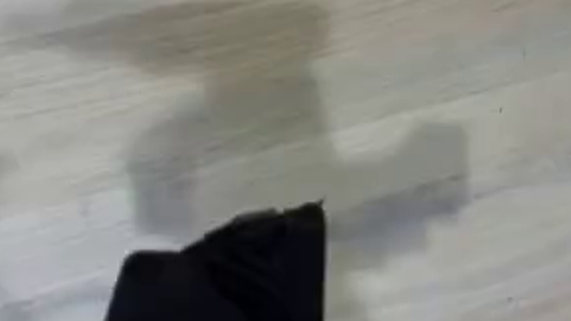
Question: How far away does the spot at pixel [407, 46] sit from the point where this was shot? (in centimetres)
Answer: 43 cm.

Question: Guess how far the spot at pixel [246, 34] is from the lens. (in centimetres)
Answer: 41 cm.

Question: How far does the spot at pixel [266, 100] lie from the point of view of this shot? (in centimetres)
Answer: 42 cm.

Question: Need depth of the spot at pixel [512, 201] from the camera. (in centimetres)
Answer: 45 cm.

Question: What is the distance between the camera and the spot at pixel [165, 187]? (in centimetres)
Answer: 42 cm.

